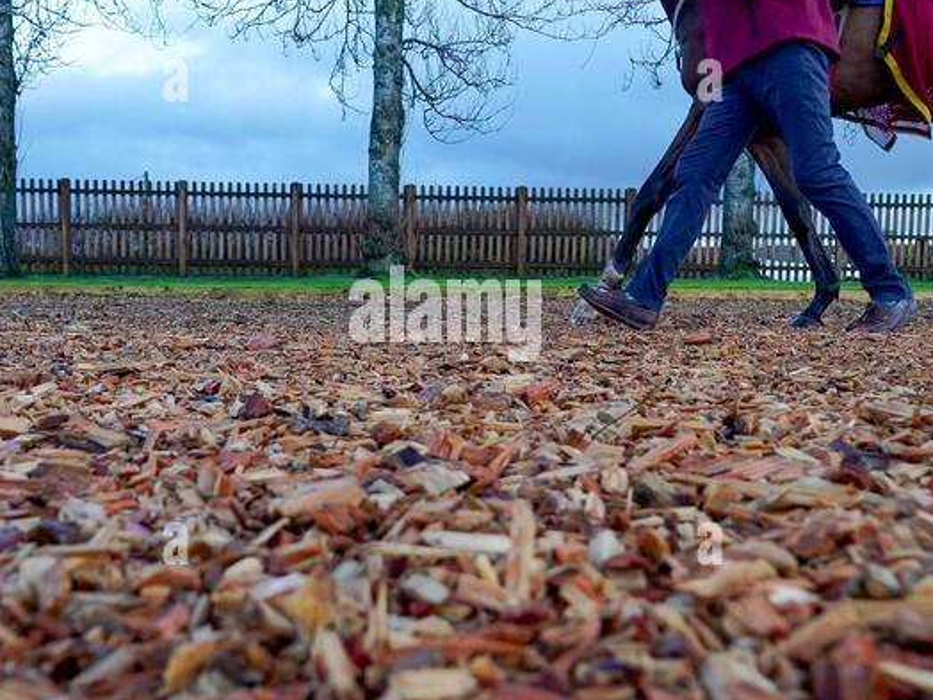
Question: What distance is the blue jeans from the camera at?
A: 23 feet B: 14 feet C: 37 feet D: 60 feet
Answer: B

